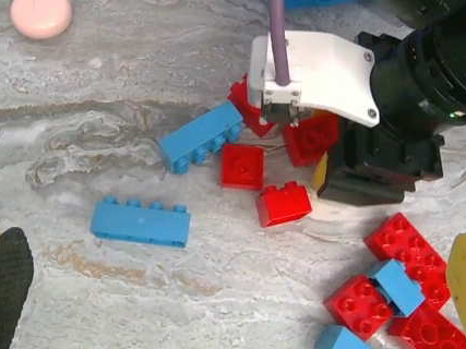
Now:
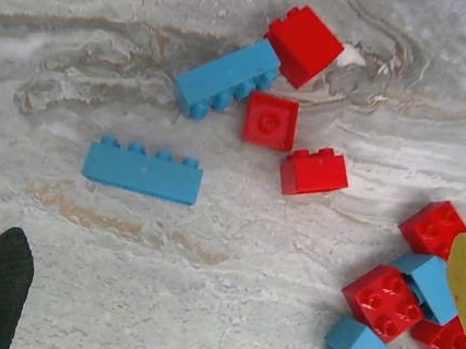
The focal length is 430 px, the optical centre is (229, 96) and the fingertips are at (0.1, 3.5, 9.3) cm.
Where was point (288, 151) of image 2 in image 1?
[260, 189]
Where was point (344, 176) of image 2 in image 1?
[307, 203]
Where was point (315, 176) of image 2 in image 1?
[283, 206]
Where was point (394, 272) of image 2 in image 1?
[363, 278]
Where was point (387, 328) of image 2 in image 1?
[364, 327]
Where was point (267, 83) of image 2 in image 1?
[234, 135]
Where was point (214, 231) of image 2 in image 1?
[207, 267]
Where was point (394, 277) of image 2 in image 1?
[363, 283]
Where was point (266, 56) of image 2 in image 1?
[231, 113]
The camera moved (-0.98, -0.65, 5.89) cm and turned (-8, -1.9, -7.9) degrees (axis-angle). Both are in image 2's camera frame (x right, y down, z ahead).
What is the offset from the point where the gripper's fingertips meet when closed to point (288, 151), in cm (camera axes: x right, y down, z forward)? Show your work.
Match in image 1: (260, 189)
Lens distortion: small
Without the rotation = (260, 189) rotated by (8, 1.9, 7.9) degrees = (265, 132)
Parallax in x = 265 - 288 = -23 px
Pixels from centre = 265 - 229 = 36 px
Depth = (focal length · move right - pixels from centre · move ahead) / parallax = (430 · (-0.98) - 36 · 5.89) / (-23) = (-421.4 - 212.04) / (-23) = -633.44 / (-23) = 27.5 cm
Right of the camera = (x - centre x) · depth / focal length = (288 - 229) · 27.5 / 430 = 3.8 cm
Down from the camera = (y - centre y) · depth / focal length = (151 - 96) · 27.5 / 430 = 3.5 cm
From the fingertips = (right, down, depth) - fingertips = (3.8, 3.5, 27.5) - (0.1, 3.5, 9.3) = (3.7, 0.0, 18.2) cm
Would the fingertips close on that exact spot? no
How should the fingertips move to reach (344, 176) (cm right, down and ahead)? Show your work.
Match in image 1: (307, 203)
Lens distortion: small
Without the rotation = (307, 203) rotated by (8, 1.9, 7.9) degrees = (308, 152)
Parallax in x = 308 - 344 = -36 px
Pixels from centre = 308 - 229 = 79 px
Depth = (focal length · move right - pixels from centre · move ahead) / parallax = (430 · (-0.98) - 79 · 5.89) / (-36) = (-421.4 - 465.31) / (-36) = -886.71 / (-36) = 24.6 cm
Right of the camera = (x - centre x) · depth / focal length = (344 - 229) · 24.6 / 430 = 6.6 cm
Down from the camera = (y - centre y) · depth / focal length = (176 - 96) · 24.6 / 430 = 4.6 cm
From the fingertips = (right, down, depth) - fingertips = (6.6, 4.6, 24.6) - (0.1, 3.5, 9.3) = (6.5, 1.1, 15.3) cm
Would the fingertips close on that exact spot? no
